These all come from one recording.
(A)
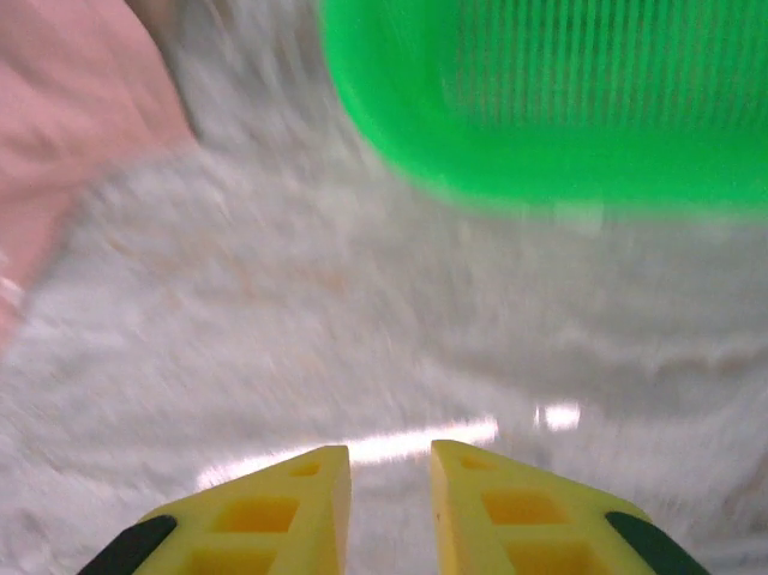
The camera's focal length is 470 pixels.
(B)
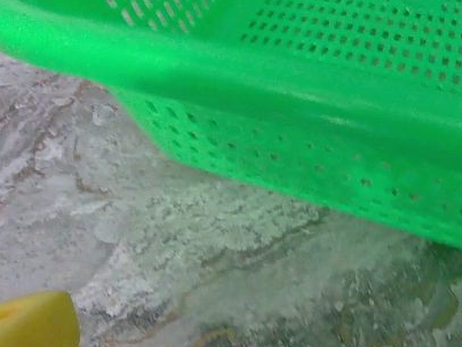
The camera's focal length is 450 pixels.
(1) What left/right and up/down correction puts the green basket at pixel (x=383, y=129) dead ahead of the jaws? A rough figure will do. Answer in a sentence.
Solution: The offset is 2 cm to the right and 4 cm up.
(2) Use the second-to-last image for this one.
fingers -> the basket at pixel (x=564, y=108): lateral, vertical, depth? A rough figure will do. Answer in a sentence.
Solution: It needs 9 cm to the right, 5 cm up and 18 cm forward.
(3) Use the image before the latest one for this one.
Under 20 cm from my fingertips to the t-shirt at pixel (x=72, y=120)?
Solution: no
